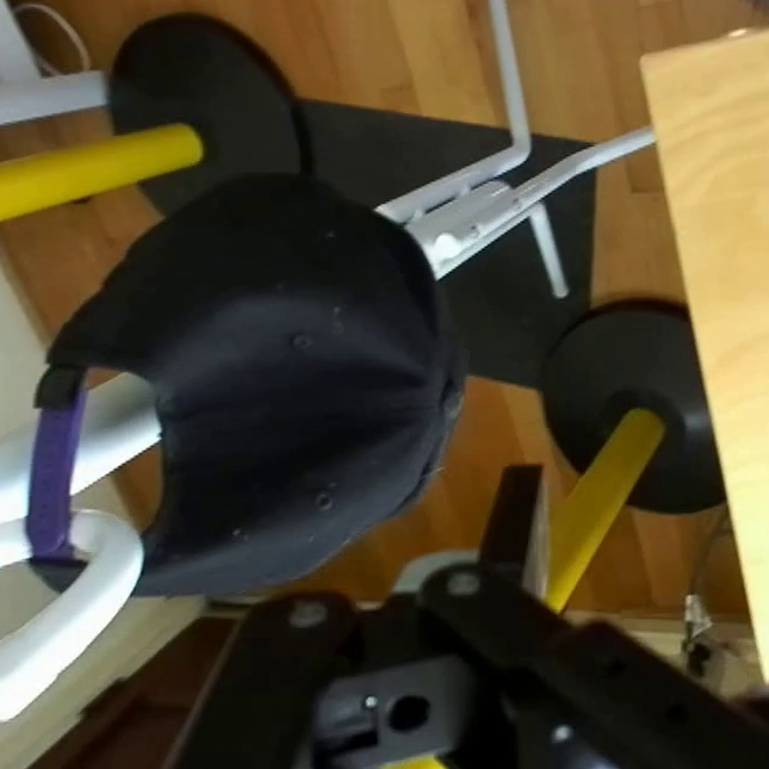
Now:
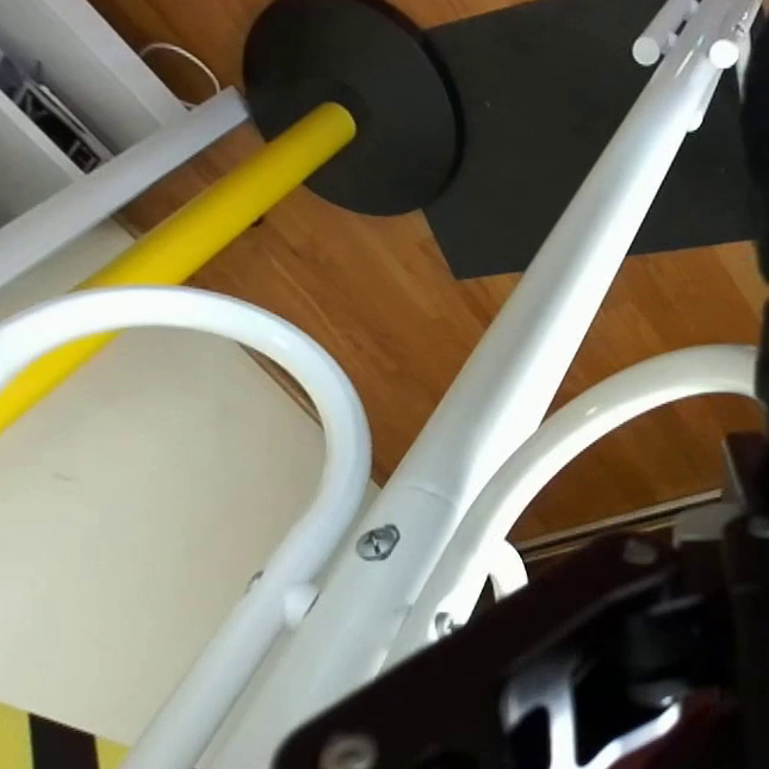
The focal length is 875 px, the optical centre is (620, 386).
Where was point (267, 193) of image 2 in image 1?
[79, 185]
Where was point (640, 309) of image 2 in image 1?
hidden
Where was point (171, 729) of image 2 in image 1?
out of view
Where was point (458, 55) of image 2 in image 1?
[321, 131]
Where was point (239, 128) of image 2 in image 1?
[92, 110]
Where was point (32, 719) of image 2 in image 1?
out of view
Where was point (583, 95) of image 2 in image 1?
hidden
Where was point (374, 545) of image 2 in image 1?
out of view
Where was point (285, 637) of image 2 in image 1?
out of view
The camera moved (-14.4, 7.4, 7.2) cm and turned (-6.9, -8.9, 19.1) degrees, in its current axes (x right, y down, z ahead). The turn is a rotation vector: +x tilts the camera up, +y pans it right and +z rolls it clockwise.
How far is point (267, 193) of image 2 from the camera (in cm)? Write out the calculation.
Same point in image 1: (79, 185)
Lens distortion: small
With the camera's turn undone = (79, 185) rotated by (6.9, 8.9, -19.1) degrees = (191, 252)
Shift in x = 191 - 267 = -76 px
Pixels from centre = 191 - 620 = -429 px
Depth = (focal length * move right - pixels from centre * move ahead) / shift = (875 * (-14.4) - (-429) * 7.2) / (-76) = (-12600 - (-3088.8)) / (-76) = -9511.2 / (-76) = 125.1 cm
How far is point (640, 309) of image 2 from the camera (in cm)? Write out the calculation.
Same point in image 1: hidden, so can't triangulate
Estimated depth ~ 153.6 cm
